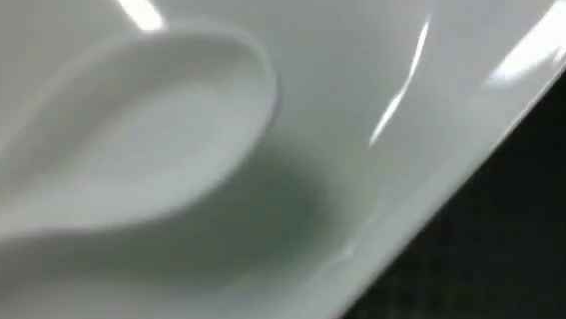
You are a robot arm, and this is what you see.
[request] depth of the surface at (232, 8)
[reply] The camera is 24.8 cm from the surface at (232, 8).
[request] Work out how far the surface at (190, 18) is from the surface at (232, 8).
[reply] Straight line: 1.2 cm.
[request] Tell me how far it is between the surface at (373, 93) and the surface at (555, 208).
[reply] Somewhere around 7.9 cm.
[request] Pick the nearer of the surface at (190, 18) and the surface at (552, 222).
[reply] The surface at (190, 18), it seems.
